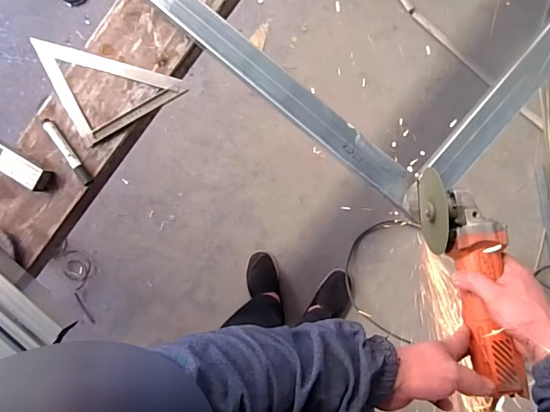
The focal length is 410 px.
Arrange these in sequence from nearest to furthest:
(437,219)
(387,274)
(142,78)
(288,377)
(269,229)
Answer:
(288,377) → (437,219) → (142,78) → (387,274) → (269,229)

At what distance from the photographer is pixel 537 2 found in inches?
55.16

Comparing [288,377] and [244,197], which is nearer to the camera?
[288,377]

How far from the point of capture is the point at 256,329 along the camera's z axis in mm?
378

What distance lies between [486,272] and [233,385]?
1.221 feet

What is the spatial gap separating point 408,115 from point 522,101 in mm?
802

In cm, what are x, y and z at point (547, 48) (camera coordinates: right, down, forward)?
(40.5, -23.3, 61.5)

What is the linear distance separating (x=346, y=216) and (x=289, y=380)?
3.614 ft

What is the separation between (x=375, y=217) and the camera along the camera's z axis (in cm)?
139.5

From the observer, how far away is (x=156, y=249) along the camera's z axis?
1.437m

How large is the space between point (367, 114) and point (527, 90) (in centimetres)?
80.9

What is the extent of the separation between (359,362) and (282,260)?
1020 mm

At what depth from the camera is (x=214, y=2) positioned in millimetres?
712

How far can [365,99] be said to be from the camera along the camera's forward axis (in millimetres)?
1401

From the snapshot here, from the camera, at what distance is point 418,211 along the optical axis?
24.64 inches

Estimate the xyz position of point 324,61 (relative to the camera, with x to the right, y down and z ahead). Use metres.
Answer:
(0.167, -0.481, 1.406)

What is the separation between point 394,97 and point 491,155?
0.379 metres

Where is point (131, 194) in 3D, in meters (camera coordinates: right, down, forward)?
(-0.495, -0.037, 1.446)

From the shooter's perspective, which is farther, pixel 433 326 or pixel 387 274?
pixel 387 274

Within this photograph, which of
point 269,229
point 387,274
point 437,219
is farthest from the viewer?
point 269,229

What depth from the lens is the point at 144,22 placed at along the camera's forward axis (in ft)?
2.378

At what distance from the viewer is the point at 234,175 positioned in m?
1.445
